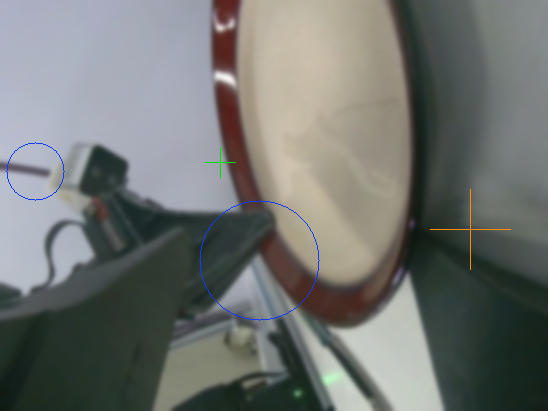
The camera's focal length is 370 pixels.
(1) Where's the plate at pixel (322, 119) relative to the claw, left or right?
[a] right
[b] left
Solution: a
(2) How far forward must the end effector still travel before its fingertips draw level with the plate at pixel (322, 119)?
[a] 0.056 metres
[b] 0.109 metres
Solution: a
